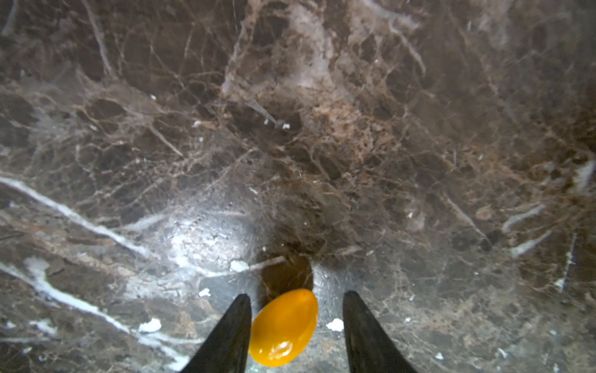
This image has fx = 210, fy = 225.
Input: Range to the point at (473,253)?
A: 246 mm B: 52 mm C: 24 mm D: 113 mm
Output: D
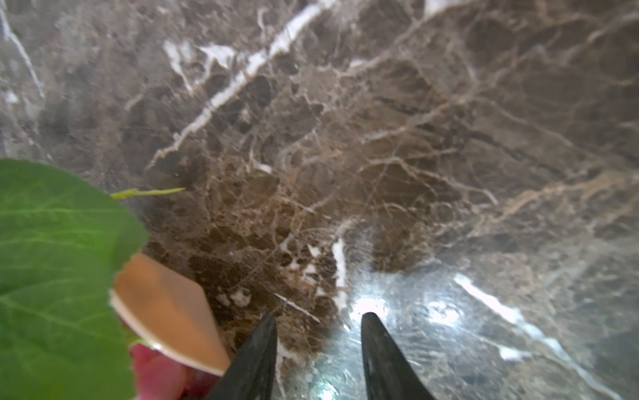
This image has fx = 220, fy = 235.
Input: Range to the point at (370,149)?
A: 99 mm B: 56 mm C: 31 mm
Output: A
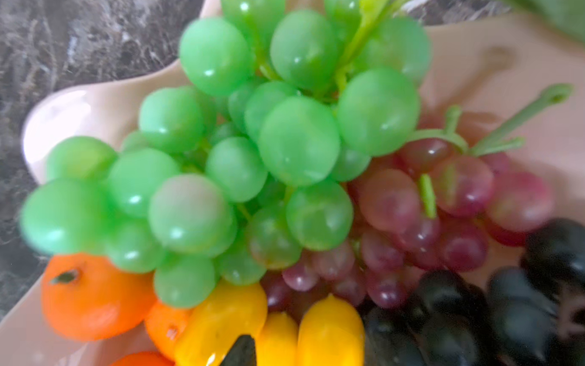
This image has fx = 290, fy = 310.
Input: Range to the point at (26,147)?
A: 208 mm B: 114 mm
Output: B
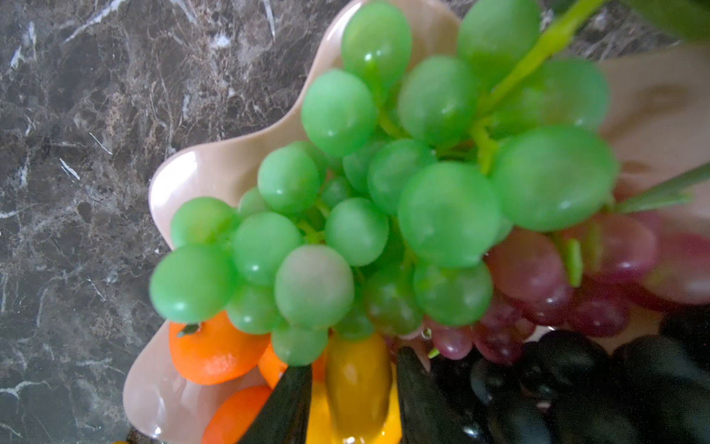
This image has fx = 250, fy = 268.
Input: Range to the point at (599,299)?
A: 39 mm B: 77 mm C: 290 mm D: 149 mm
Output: B
